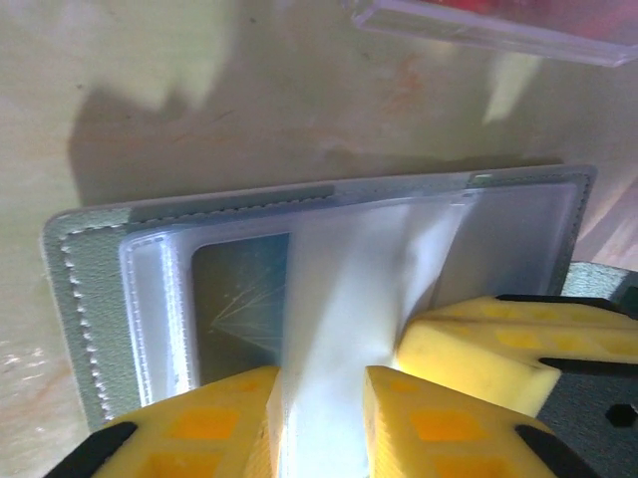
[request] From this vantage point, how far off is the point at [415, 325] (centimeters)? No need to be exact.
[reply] 11 centimeters
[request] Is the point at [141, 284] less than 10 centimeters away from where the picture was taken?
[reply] yes
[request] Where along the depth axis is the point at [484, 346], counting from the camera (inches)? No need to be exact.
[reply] 4 inches
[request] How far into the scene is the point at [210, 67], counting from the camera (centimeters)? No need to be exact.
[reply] 7 centimeters
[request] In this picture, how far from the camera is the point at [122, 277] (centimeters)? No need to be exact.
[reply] 7 centimeters
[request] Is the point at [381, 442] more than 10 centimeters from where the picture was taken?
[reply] no
